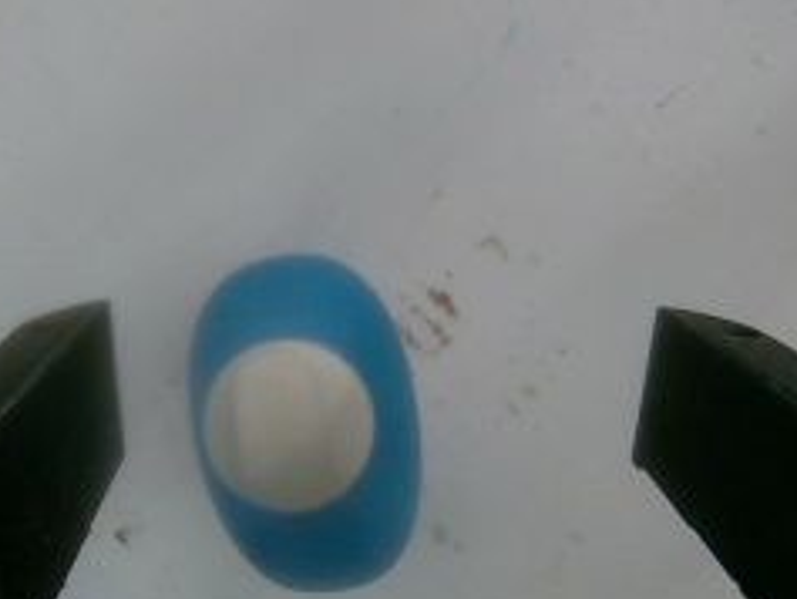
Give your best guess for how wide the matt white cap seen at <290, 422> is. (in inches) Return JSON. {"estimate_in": 1.2}
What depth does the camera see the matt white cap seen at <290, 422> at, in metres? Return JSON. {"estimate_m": 0.131}
